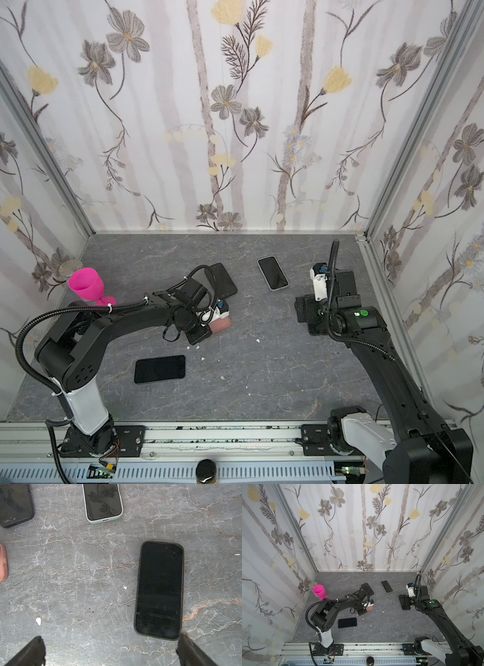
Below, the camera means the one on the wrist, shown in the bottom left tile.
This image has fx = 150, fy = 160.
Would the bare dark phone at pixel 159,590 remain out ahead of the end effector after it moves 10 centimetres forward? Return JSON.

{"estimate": true}

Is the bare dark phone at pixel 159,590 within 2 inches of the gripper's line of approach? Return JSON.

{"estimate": false}

